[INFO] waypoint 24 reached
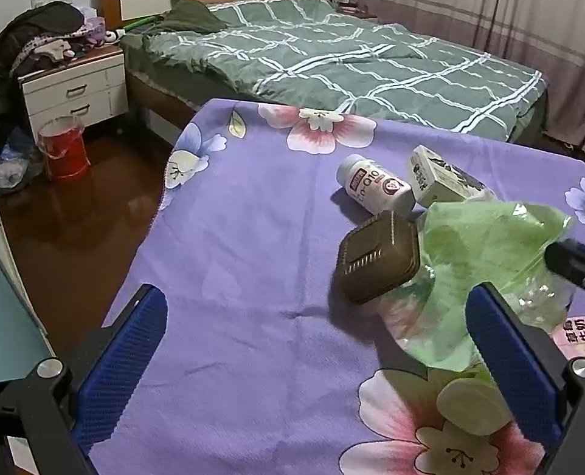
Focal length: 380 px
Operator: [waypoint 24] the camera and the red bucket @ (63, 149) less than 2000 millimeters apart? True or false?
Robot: True.
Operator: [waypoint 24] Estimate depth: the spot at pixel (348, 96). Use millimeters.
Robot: 1068 millimeters.
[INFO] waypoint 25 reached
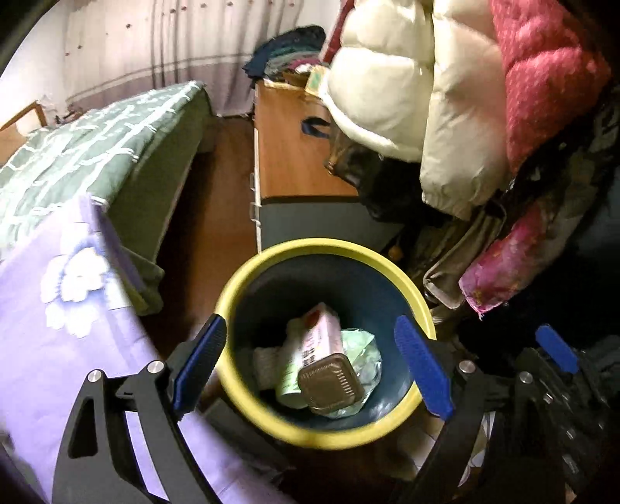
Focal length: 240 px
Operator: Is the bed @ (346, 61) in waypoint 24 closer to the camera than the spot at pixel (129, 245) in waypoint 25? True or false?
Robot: False.
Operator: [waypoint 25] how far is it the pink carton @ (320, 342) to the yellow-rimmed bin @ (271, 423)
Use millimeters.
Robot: 154 millimeters.
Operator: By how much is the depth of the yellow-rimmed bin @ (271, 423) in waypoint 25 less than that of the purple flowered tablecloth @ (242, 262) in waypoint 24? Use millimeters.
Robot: 168 millimeters.
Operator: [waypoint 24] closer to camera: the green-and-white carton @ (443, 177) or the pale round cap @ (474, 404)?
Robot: The pale round cap.
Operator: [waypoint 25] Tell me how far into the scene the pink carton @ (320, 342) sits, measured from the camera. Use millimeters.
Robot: 304 millimeters.
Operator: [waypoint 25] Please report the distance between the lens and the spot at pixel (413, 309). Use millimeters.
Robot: 260 millimeters.
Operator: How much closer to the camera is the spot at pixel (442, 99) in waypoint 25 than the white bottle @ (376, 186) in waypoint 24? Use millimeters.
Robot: 204 millimeters.
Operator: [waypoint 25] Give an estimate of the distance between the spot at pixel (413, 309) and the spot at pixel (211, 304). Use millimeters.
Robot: 893 millimeters.
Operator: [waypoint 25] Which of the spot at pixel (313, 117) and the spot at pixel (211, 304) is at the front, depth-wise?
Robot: The spot at pixel (313, 117).
